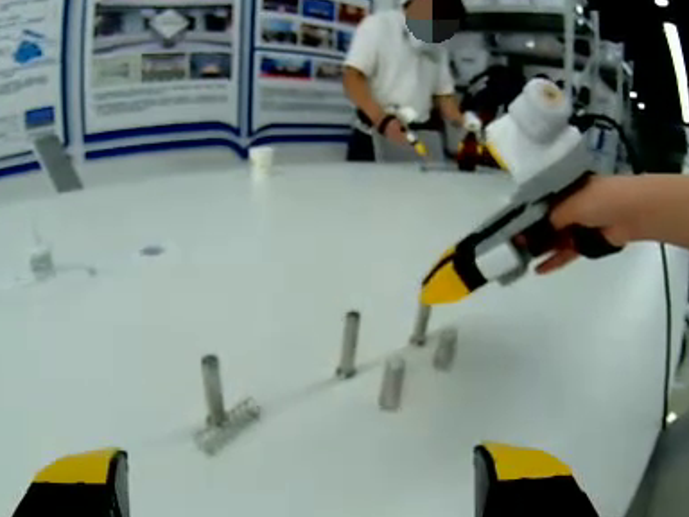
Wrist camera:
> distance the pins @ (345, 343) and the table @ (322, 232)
36 cm.
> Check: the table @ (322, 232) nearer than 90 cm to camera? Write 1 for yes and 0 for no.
1
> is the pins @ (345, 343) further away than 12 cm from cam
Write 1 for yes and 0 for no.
1
